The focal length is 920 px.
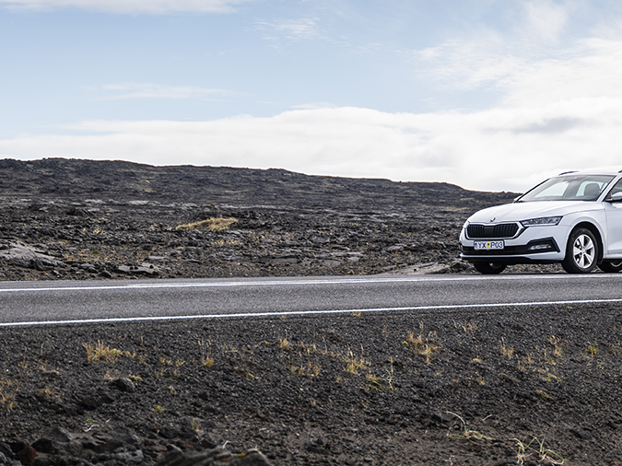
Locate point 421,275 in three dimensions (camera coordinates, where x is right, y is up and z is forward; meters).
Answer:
(2.10, -0.81, 17.37)

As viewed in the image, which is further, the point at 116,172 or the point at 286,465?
the point at 116,172

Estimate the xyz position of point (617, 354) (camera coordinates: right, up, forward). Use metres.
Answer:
(3.44, -1.37, 10.08)

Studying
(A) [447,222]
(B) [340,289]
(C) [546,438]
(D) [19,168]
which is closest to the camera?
(C) [546,438]

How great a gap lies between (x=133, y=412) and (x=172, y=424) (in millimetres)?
377

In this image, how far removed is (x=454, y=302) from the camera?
39.3 ft

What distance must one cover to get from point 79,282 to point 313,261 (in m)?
10.5

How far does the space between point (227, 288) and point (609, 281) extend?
6.22m

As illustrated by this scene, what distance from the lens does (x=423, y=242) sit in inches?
1087

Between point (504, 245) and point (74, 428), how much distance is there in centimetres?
1058

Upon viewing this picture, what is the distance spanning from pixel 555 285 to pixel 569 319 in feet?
9.34

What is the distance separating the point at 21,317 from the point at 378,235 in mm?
21347

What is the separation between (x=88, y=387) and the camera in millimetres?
7667

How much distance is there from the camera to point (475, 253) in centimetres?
1649

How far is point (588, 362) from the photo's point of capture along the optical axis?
9718 mm

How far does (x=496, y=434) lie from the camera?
7.77 meters

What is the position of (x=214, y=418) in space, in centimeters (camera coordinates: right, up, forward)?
(-75, -146, 740)

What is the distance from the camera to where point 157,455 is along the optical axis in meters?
6.41

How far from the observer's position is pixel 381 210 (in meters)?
53.0

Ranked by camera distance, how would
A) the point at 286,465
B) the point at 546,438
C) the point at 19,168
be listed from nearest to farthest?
the point at 286,465 → the point at 546,438 → the point at 19,168

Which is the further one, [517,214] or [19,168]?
[19,168]

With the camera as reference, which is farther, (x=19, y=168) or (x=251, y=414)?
(x=19, y=168)

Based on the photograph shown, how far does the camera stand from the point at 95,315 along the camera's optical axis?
10351 millimetres
